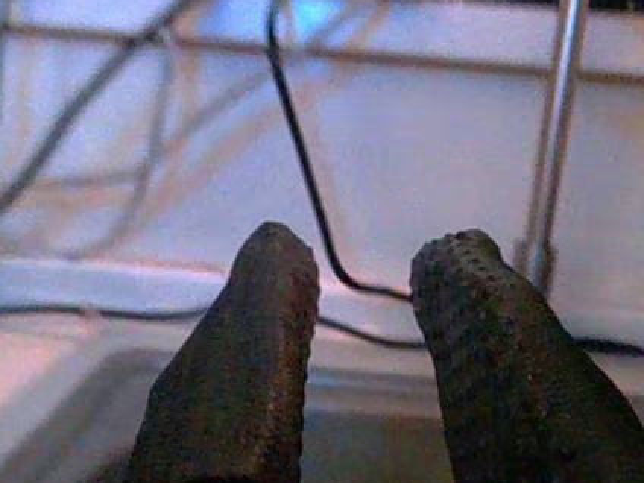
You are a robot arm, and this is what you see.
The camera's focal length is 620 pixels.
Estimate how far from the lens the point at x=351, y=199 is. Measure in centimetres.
43.2
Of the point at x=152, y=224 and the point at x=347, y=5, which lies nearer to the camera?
point at x=347, y=5
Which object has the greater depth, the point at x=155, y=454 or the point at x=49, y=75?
point at x=49, y=75
